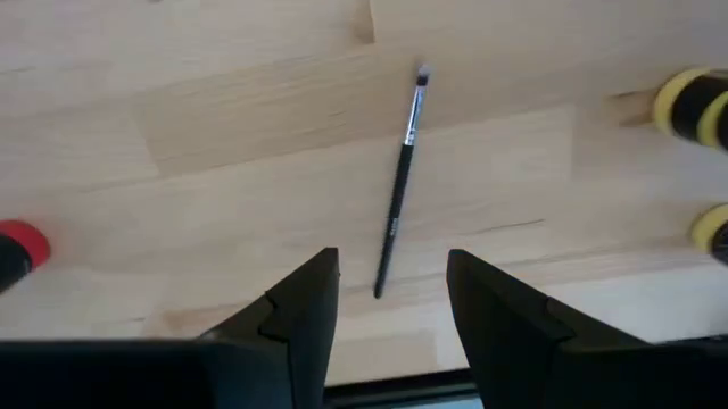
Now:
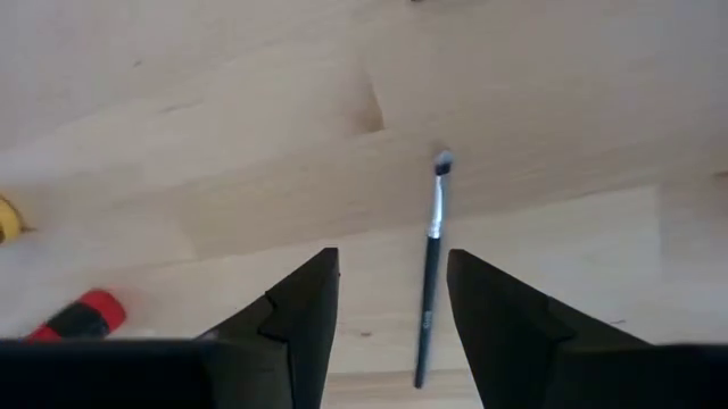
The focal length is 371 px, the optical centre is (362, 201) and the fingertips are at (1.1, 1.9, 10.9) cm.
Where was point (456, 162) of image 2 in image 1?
[433, 75]
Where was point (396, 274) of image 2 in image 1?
[367, 185]
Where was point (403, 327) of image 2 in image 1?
[367, 239]
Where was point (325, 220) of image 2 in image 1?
[304, 132]
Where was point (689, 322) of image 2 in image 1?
[585, 221]
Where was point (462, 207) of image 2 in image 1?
[431, 118]
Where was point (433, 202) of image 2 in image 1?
[410, 112]
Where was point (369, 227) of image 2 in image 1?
[346, 139]
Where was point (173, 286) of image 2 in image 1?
[120, 213]
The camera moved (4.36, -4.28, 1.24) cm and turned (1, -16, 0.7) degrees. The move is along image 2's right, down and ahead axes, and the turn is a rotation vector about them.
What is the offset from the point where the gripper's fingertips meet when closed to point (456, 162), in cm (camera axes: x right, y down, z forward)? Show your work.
Match in image 1: (433, 75)
Lens distortion: small
With the camera's turn undone = (433, 75) rotated by (-1, 16, -0.7) degrees = (547, 68)
Disparity in y = 68 − 162 = -94 px
Pixels from centre = 68 − 201 = -133 px
Depth = (focal length × move down − pixels from centre × move ahead) / disparity = (371 × (-4.28) − (-133) × 1.24) / (-94) = (-1587.88 − (-164.92)) / (-94) = -1422.96 / (-94) = 15.1 cm
Right of the camera = (x − centre x) × depth / focal length = (456 − 362) × 15.1 / 371 = 3.8 cm
Down from the camera = (y − centre y) × depth / focal length = (162 − 201) × 15.1 / 371 = -1.6 cm
From the fingertips = (right, down, depth) − fingertips = (3.8, -1.6, 15.1) − (1.1, 1.9, 10.9) = (2.7, -3.5, 4.2) cm
If I closed now, would that point be between the fingertips? no
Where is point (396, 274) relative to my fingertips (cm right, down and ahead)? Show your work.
Match in image 1: (367, 185)
Lens distortion: small
With the camera's turn undone = (367, 185) rotated by (-1, 16, -0.7) degrees = (474, 190)
Disparity in y = 190 − 274 = -84 px
Pixels from centre = 190 − 201 = -11 px
Depth = (focal length × move down − pixels from centre × move ahead) / disparity = (371 × (-4.28) − (-11) × 1.24) / (-84) = (-1587.88 − (-13.64)) / (-84) = -1574.24 / (-84) = 18.7 cm
Right of the camera = (x − centre x) × depth / focal length = (396 − 362) × 18.7 / 371 = 1.7 cm
Down from the camera = (y − centre y) × depth / focal length = (274 − 201) × 18.7 / 371 = 3.7 cm
From the fingertips = (right, down, depth) − fingertips = (1.7, 3.7, 18.7) − (1.1, 1.9, 10.9) = (0.6, 1.8, 7.8) cm
If I closed now, would that point be between the fingertips? no
